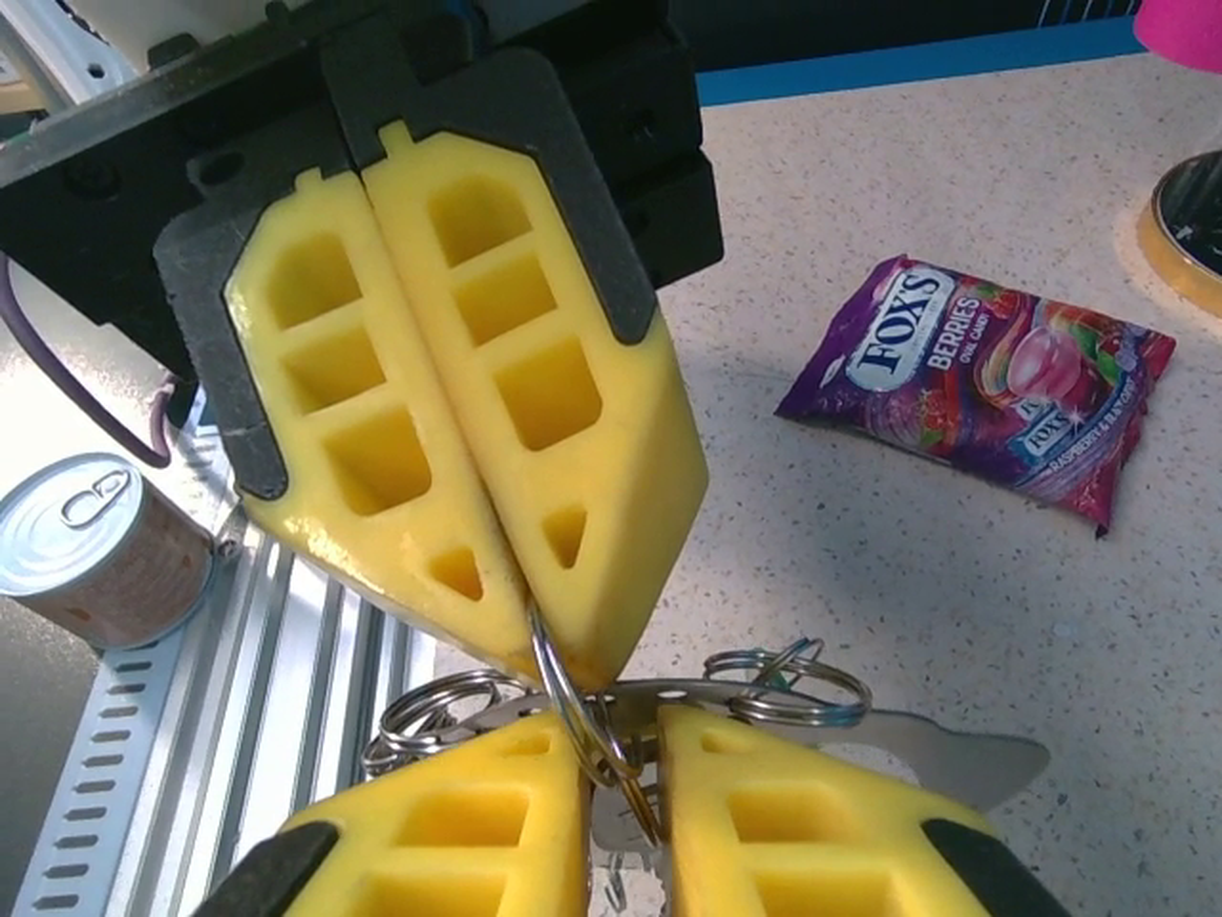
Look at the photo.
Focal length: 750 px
Question: Would you say the purple candy packet near (1016, 386) or the can near (100, 554) is farther from the camera?
Answer: the purple candy packet

Question: Sanity check: how long is the purple candy packet near (1016, 386) really, in cm?
Answer: 16.2 cm

